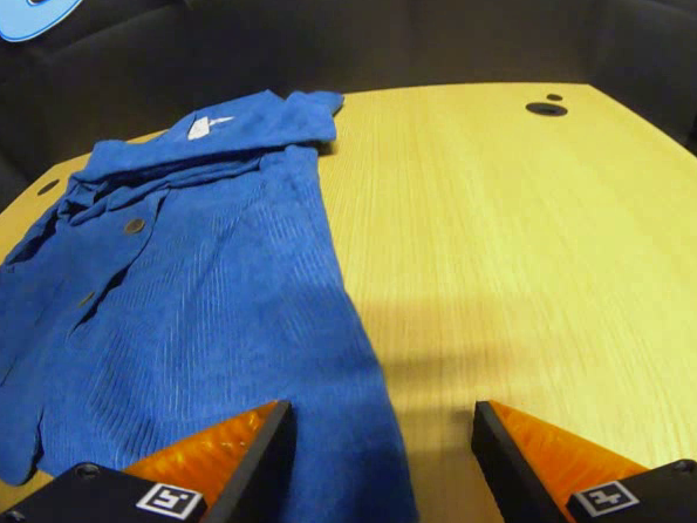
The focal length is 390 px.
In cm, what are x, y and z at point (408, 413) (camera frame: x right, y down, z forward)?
(2.6, 7.8, 15.5)

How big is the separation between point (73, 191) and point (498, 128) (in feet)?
1.676

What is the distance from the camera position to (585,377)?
0.147m

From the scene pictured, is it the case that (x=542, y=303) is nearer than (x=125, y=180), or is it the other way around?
(x=542, y=303)

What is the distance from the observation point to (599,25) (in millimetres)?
378

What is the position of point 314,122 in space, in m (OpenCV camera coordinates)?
(-0.039, -0.173, 0.387)

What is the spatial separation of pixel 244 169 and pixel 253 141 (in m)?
0.045

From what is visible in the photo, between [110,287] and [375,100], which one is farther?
[375,100]

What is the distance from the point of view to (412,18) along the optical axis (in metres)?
0.429

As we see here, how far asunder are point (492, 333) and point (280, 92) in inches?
21.48

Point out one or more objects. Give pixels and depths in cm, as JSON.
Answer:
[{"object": "pale wooden table", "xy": [595, 269], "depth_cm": 19.8}, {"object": "blue button-front shirt", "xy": [171, 316], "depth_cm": 21.6}]

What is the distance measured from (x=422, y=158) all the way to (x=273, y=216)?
0.508ft

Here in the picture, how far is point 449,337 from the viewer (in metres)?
0.184

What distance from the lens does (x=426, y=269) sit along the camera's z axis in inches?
8.89

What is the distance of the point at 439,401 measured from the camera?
0.515 feet

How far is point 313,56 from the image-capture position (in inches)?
19.45

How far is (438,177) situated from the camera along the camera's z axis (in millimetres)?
307

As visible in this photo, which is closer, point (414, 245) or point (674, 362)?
point (674, 362)
